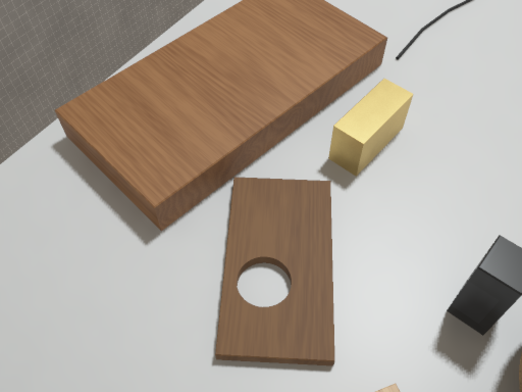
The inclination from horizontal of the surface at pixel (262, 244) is 0 degrees.
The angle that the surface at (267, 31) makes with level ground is 0 degrees.
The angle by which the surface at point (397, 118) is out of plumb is 1 degree.
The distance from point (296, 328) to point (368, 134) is 0.138 metres.
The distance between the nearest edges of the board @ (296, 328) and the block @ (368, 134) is 0.020 metres.
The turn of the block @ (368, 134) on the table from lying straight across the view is 49 degrees.
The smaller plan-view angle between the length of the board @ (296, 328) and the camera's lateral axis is 87 degrees.
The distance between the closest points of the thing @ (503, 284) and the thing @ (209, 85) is 0.163 metres.
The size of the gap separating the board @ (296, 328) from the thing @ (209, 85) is 0.005 metres.
